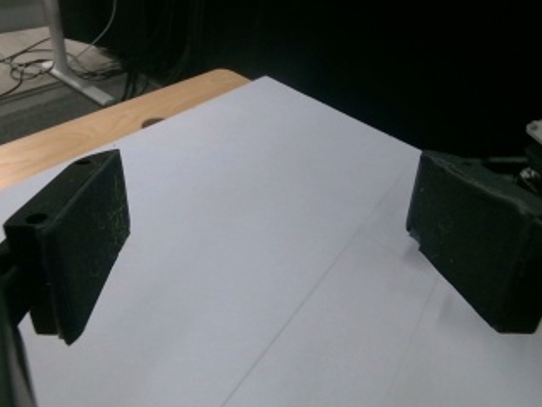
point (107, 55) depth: 2.173m.
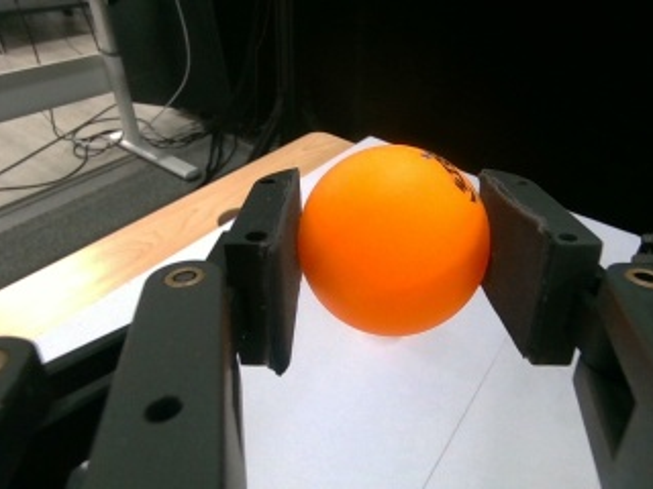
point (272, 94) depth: 1.784m.
